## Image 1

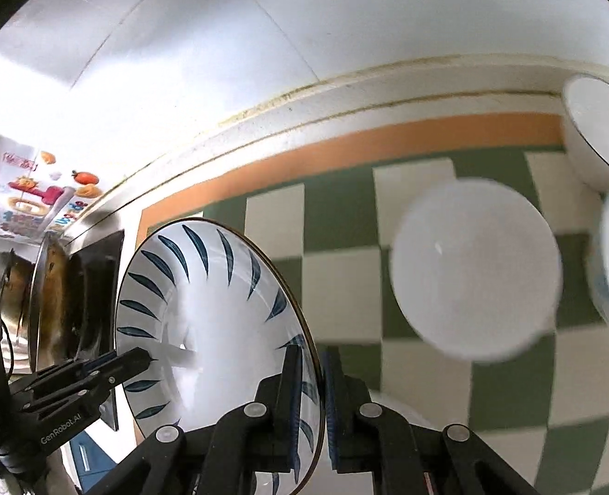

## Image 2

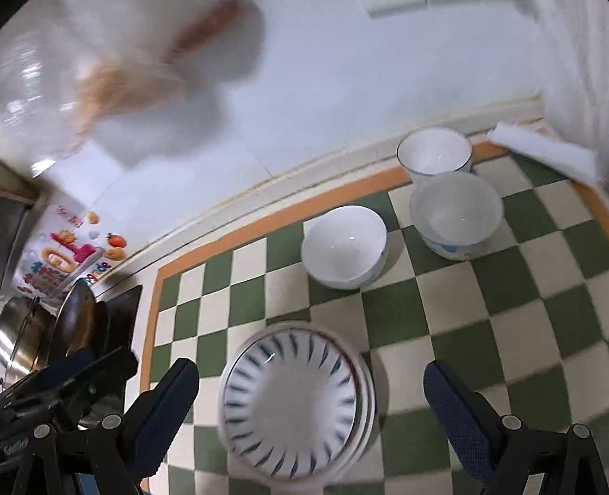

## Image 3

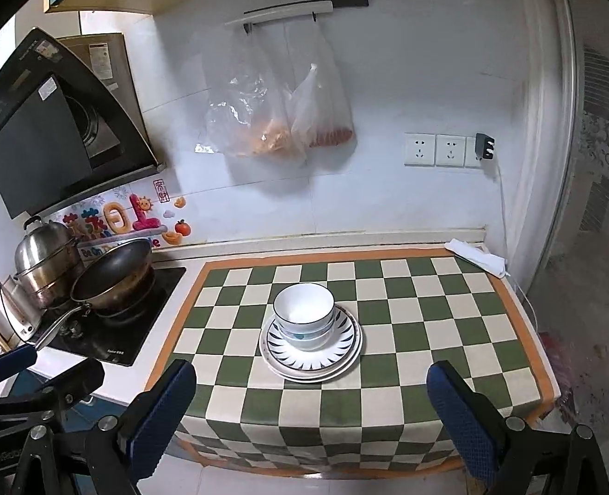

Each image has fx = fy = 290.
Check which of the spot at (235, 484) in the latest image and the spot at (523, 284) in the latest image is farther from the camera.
The spot at (235, 484) in the latest image

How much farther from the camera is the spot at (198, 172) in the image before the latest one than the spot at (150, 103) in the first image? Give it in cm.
22.5 centimeters

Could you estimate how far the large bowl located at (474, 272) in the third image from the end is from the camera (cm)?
15.4 centimeters

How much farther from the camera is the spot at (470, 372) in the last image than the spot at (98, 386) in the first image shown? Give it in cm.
32.6 centimeters

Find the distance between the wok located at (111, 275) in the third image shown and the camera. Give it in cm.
81.5 centimeters

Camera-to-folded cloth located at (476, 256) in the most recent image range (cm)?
72.2 centimeters

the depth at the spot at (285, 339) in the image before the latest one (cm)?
34.5 centimeters

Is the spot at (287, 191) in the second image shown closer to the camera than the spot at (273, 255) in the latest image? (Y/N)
Y

